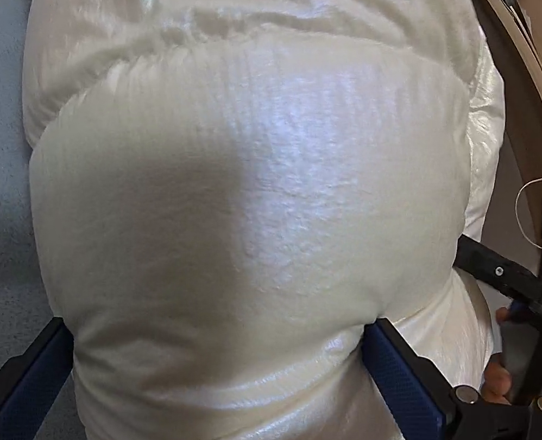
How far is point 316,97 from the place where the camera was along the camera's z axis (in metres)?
0.077

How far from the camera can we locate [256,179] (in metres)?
0.073

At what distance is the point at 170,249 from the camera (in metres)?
0.072

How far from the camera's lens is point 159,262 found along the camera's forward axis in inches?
2.82

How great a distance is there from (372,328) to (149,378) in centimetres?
6.6

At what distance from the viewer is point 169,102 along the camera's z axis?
6.9 centimetres

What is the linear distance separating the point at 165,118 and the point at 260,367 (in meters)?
0.063

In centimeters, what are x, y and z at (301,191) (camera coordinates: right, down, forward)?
(0.7, -0.7, 7.7)

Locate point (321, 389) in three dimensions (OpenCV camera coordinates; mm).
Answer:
(15, 46, 85)

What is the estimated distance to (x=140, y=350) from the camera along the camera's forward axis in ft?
0.239

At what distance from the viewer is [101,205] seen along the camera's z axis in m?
0.072

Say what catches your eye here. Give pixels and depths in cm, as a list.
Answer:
- folded cream puffer jacket (246, 195): 7.3 cm

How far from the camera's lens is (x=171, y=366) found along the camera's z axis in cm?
7.2

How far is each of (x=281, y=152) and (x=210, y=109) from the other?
1.8cm
